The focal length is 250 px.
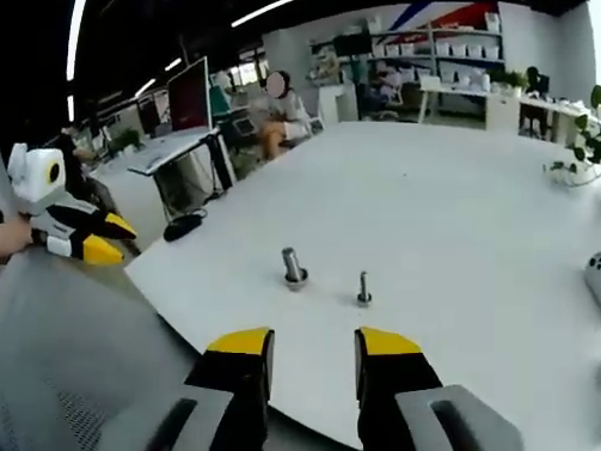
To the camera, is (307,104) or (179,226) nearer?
(179,226)

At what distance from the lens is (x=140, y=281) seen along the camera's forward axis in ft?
1.517

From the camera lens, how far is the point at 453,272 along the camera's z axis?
1.068ft

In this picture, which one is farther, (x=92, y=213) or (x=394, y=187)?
(x=394, y=187)

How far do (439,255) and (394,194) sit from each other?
216mm

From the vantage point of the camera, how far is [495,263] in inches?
12.22

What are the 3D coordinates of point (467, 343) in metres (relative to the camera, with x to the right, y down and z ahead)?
(0.199, 0.143, 0.230)

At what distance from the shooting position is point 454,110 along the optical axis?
3.727 m

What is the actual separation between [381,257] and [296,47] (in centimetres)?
528.6

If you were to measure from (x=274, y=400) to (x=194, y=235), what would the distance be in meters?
0.448

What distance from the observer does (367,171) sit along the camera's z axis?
672mm

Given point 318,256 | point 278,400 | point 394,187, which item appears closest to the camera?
point 278,400

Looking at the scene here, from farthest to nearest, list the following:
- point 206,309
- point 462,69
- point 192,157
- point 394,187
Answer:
point 462,69 → point 192,157 → point 394,187 → point 206,309

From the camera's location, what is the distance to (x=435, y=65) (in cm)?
385.6

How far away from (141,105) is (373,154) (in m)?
5.070

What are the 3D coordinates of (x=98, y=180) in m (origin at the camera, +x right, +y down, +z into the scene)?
(-2.278, -0.496, 2.148)

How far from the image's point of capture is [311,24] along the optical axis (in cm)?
392.9

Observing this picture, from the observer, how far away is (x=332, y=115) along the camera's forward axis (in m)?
3.716

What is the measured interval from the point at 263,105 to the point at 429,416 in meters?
2.785

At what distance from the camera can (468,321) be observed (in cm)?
25.4

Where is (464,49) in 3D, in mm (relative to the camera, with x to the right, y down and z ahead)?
(3344, -3572, 3408)

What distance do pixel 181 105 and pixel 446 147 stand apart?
0.971m

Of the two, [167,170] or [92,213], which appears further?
[167,170]
